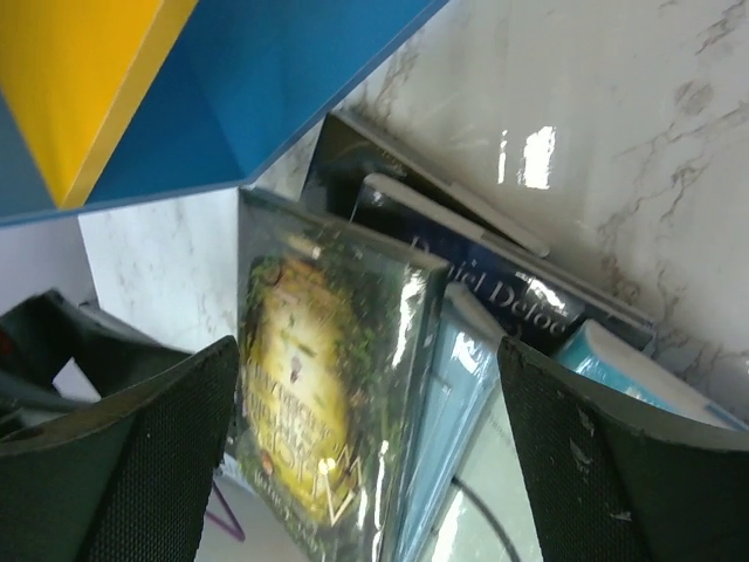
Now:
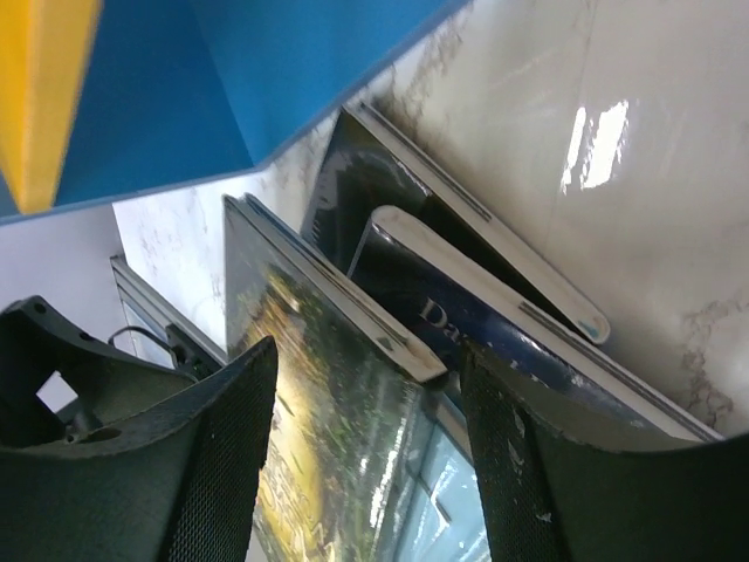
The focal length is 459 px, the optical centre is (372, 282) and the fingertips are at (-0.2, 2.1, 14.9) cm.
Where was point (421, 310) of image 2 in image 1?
[411, 243]
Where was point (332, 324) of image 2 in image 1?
[355, 253]
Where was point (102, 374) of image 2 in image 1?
[115, 359]
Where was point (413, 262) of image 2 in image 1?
[400, 210]
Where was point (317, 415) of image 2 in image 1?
[341, 340]
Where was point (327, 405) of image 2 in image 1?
[350, 327]
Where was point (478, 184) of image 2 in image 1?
[440, 161]
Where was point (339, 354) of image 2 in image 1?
[362, 275]
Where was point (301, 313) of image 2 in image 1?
[323, 256]
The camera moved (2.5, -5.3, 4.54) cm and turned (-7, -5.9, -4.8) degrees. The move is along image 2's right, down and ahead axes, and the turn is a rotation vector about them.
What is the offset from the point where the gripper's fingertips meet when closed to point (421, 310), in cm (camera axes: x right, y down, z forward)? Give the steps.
Same point in image 1: (411, 243)
Lens distortion: small
Without the rotation = (411, 243) rotated by (7, 5.9, 4.8) degrees = (466, 190)
Parallax in y = 190 - 310 = -120 px
Pixels from centre = 190 - 282 = -92 px
Depth = (focal length × move down - pixels from centre × move ahead) / parallax = (459 × (-5.3) - (-92) × 4.54) / (-120) = (-2432.7 - (-417.68)) / (-120) = -2015.02 / (-120) = 16.8 cm
Right of the camera = (x - centre x) × depth / focal length = (421 - 372) × 16.8 / 459 = 1.8 cm
Down from the camera = (y - centre y) × depth / focal length = (310 - 282) × 16.8 / 459 = 1.0 cm
Offset = (right, down, depth) - fingertips = (1.8, 1.0, 16.8) - (-0.2, 2.1, 14.9) = (2.0, -1.1, 1.9) cm
Would closing now pinch that exact spot? no
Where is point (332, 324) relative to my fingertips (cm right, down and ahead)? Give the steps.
Same point in image 1: (355, 253)
Lens distortion: small
Without the rotation = (355, 253) rotated by (7, 5.9, 4.8) degrees = (407, 197)
Parallax in y = 197 - 324 = -127 px
Pixels from centre = 197 - 282 = -85 px
Depth = (focal length × move down - pixels from centre × move ahead) / parallax = (459 × (-5.3) - (-85) × 4.54) / (-127) = (-2432.7 - (-385.9)) / (-127) = -2046.8 / (-127) = 16.1 cm
Right of the camera = (x - centre x) × depth / focal length = (332 - 372) × 16.1 / 459 = -1.4 cm
Down from the camera = (y - centre y) × depth / focal length = (324 - 282) × 16.1 / 459 = 1.5 cm
Offset = (right, down, depth) - fingertips = (-1.4, 1.5, 16.1) - (-0.2, 2.1, 14.9) = (-1.2, -0.6, 1.2) cm
Would closing now pinch that exact spot? maybe
